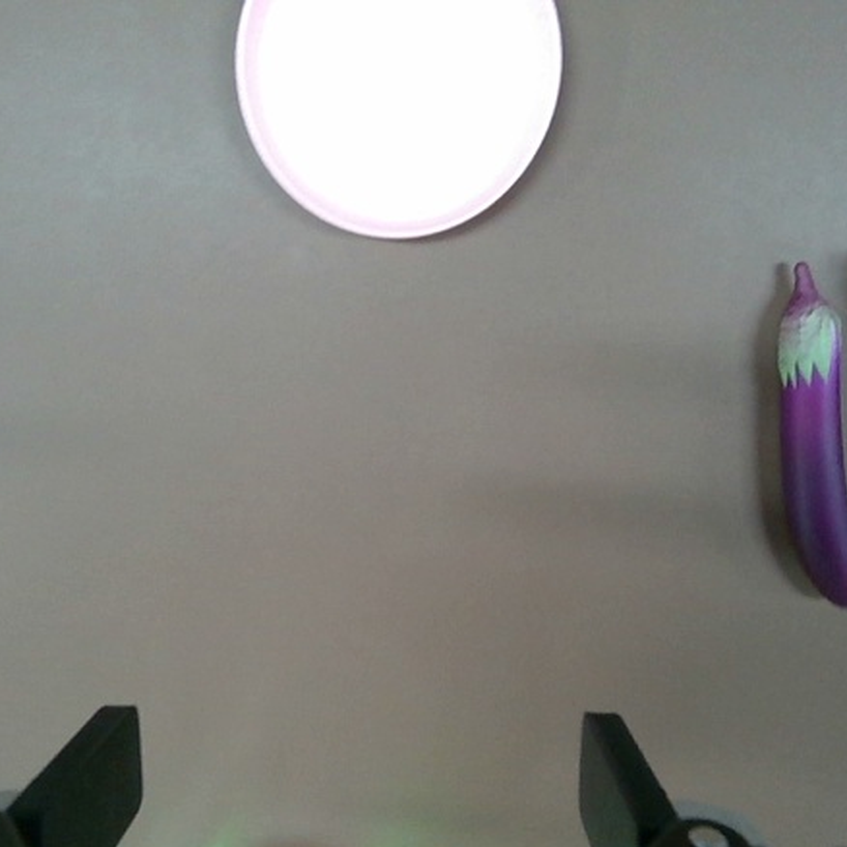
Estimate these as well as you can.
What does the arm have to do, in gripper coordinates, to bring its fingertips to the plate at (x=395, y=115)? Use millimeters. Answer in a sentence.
The gripper should go 1 mm to the right, 262 mm up and 336 mm forward.
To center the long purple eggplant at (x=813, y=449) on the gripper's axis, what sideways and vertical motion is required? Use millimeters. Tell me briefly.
Shift 283 mm to the right and 48 mm up.
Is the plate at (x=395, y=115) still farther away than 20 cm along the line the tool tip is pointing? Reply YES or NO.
YES
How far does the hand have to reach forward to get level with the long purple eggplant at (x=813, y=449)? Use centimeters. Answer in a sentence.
Along where the gripper points, the separation between its tips and the long purple eggplant at (x=813, y=449) is 35 cm.
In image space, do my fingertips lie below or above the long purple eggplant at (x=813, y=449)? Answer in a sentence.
The fingertips appear below the long purple eggplant at (x=813, y=449) in the camera image.
